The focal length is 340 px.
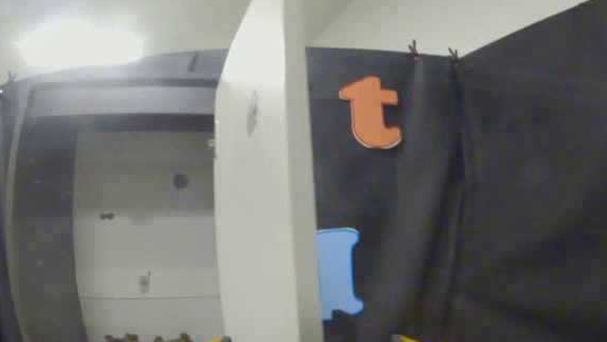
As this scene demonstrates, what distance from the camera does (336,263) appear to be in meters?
0.995

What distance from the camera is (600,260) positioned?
1.865ft

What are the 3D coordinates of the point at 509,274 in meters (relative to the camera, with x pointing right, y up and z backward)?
(0.595, -0.329, -0.826)

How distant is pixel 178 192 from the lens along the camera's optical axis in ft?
2.622

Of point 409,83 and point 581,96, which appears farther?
point 409,83

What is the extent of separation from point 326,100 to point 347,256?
1.904ft

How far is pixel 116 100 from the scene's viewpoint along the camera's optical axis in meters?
0.464

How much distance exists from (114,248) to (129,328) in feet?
0.732

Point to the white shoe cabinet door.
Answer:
(269, 255)

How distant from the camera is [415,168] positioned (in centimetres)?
107.9

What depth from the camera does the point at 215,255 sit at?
0.783 m

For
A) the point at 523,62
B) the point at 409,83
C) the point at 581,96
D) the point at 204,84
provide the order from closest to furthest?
the point at 204,84 < the point at 581,96 < the point at 523,62 < the point at 409,83

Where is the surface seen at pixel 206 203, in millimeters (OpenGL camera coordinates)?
(-236, -87, -813)

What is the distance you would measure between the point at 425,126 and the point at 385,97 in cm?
17.8

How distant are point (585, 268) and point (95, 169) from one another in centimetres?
124.0

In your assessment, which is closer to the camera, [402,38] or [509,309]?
[509,309]

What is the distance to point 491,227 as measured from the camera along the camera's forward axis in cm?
93.2

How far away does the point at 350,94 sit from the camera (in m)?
1.132
